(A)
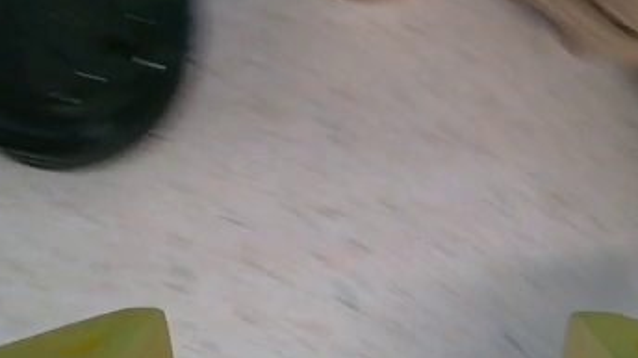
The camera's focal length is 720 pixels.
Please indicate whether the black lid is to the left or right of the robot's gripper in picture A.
left
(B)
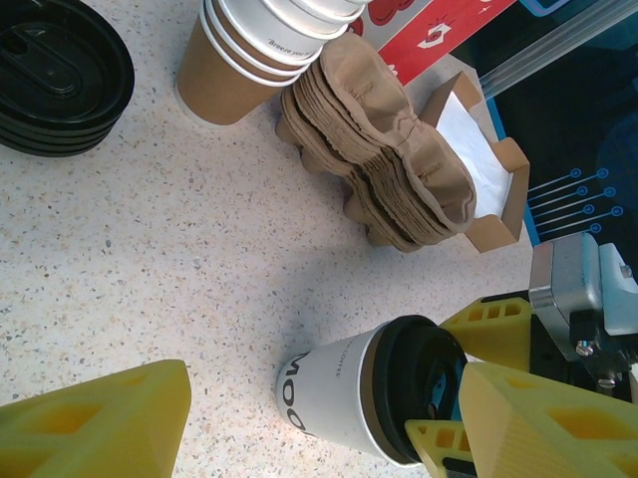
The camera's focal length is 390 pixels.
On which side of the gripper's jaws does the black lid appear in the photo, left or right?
right
